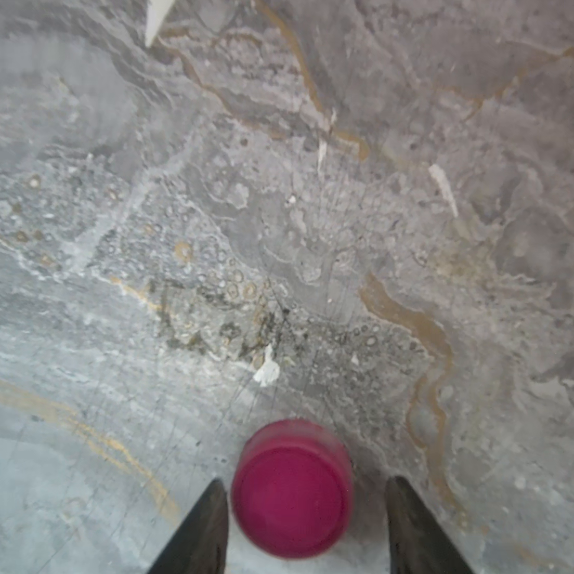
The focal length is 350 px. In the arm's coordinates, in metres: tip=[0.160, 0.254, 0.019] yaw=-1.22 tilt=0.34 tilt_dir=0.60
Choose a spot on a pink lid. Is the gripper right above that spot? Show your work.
Pink lid: pixel (291, 493)
Going straight down, the gripper lands at: (313, 499)
Error right in the picture ≈ -0.004 m
Error up in the picture ≈ 0.010 m
Picture right, in the arm's axes = (cos(yaw), sin(yaw)) = (cos(-1.22), sin(-1.22)) = (0.344, -0.939)
Picture up, in the arm's axes = (-sin(yaw), cos(yaw)) = (0.939, 0.344)
Move = error right × picture right + error up × picture up = -0.004 × (0.344, -0.939) + 0.010 × (0.939, 0.344) = (0.008, 0.007) m
Target = tip + move = (0.160, 0.254) + (0.008, 0.007) = (0.168, 0.261) m
Distance to move = √(0.008² + 0.007²) = 0.011 m
Lined up (within 0.02 m)? 0.011 < 0.02, so yes
